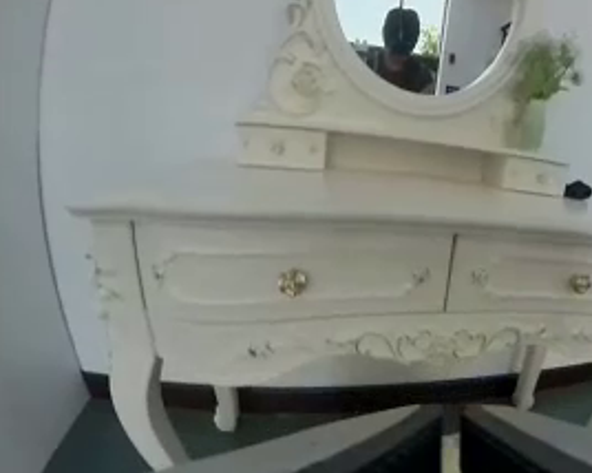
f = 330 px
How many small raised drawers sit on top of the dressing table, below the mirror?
Two small drawers
hey which is further back, point <303, 233> or point <356, 69>
point <356, 69>
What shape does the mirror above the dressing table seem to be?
The mirror has a rounded, oval shape.
distance camera point <164, 312>
(in centimetres) Just the number.
44.0
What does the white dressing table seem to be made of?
Painted wood
If I drew a straight line from the table located at <383, 279> to point <469, 314>, how long would it be? (in centimetres) Just the number.
14.0
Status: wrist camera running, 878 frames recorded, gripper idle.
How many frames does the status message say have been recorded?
878 frames
How much distance separates the camera from the table located at <383, 279>? (in centimetres) Just the number.
40.8
